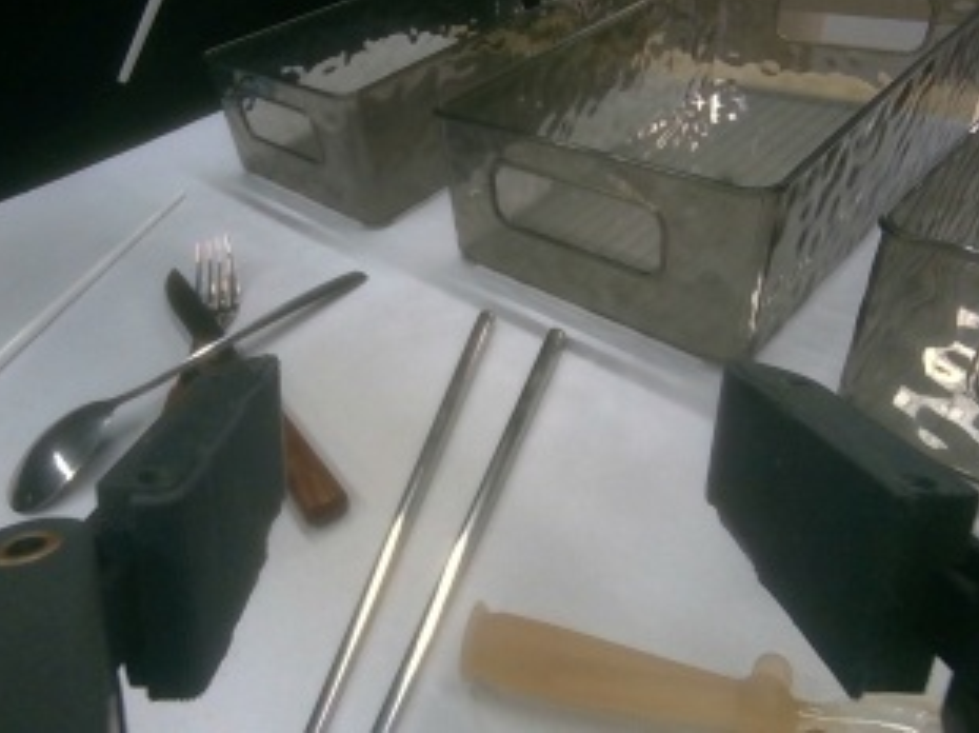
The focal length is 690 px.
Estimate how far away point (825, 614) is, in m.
0.075
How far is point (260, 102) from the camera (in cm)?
39.6
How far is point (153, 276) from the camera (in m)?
0.380
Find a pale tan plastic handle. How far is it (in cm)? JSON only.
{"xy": [532, 658], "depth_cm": 17.5}
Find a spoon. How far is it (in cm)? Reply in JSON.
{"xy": [61, 453], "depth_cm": 26.8}
